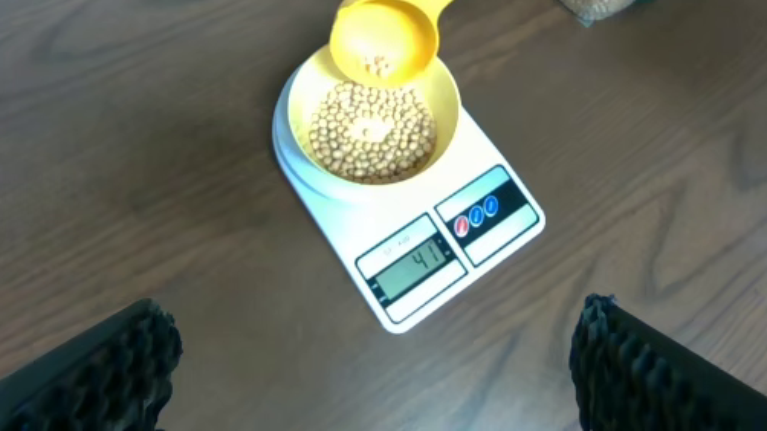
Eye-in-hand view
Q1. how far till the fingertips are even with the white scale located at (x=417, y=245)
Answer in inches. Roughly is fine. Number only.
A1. 9

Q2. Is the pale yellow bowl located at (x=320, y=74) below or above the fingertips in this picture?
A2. above

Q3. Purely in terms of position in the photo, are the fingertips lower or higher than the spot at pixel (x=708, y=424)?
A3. higher

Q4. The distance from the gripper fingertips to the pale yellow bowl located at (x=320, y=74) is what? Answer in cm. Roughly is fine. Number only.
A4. 29

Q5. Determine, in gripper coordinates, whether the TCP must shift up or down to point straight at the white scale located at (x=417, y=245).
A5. down

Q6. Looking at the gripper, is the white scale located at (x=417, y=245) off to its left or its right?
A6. right

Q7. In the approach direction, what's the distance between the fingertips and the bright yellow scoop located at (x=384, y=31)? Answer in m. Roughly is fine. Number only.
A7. 0.23

